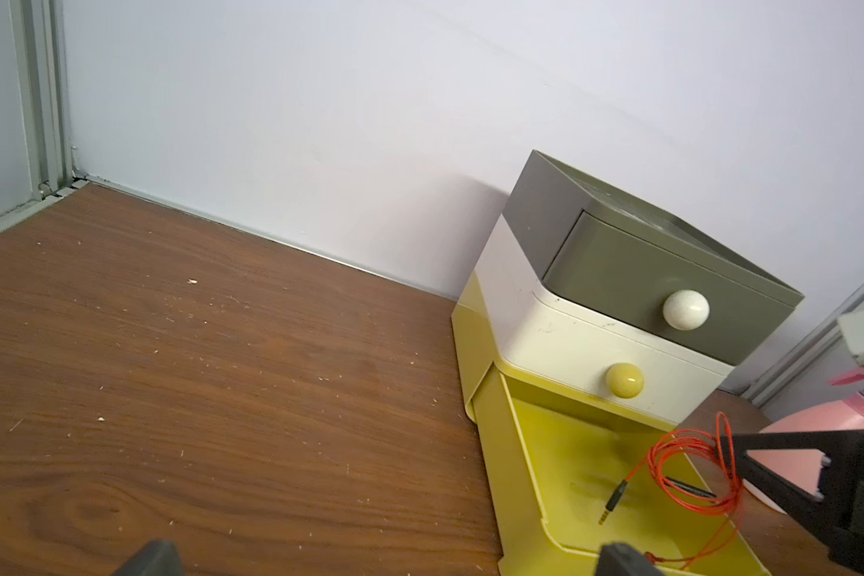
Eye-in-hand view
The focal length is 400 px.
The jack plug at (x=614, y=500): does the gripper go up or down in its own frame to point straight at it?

down

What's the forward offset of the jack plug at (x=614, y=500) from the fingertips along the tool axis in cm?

18.5 centimeters

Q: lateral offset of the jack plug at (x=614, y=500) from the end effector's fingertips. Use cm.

right: 18.9 centimeters

